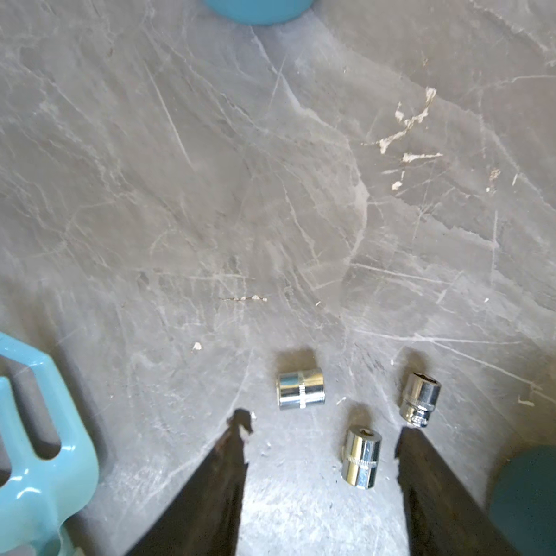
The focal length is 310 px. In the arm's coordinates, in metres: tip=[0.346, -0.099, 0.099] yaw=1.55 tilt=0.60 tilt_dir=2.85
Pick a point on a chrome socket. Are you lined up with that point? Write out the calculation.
Chrome socket: at (422, 388)
Where the gripper would land if it went straight down: (292, 381)
Offset right in the picture ≈ 0.075 m
Offset up in the picture ≈ -0.005 m
Picture right, in the arm's axes = (cos(yaw), sin(yaw)) = (cos(1.55), sin(1.55)) = (0.021, 1.000)
Picture up, in the arm's axes = (-sin(yaw), cos(yaw)) = (-1.000, 0.021)
Move = offset right × picture right + offset up × picture up = 0.075 × (0.021, 1.000) + (-0.005) × (-1.000, 0.021) = (0.007, 0.075) m
New position = tip + move = (0.346, -0.099) + (0.007, 0.075) = (0.353, -0.024) m
Distance to move = √(0.007² + 0.075²) = 0.075 m
Lined up (within 0.02 m)? 0.075 ≥ 0.02, so no
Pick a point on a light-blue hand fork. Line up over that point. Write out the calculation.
Light-blue hand fork: at (17, 514)
Where the gripper would land if it went straight down: (292, 381)
Offset right in the picture ≈ -0.136 m
Offset up in the picture ≈ -0.056 m
Picture right, in the arm's axes = (cos(yaw), sin(yaw)) = (cos(1.55), sin(1.55)) = (0.021, 1.000)
Picture up, in the arm's axes = (-sin(yaw), cos(yaw)) = (-1.000, 0.021)
Move = offset right × picture right + offset up × picture up = -0.136 × (0.021, 1.000) + (-0.056) × (-1.000, 0.021) = (0.053, -0.137) m
New position = tip + move = (0.346, -0.099) + (0.053, -0.137) = (0.399, -0.236) m
Distance to move = √(0.053² + (-0.137)²) = 0.147 m
Lined up before the move (within 0.02 m)? 0.147 ≥ 0.02, so no
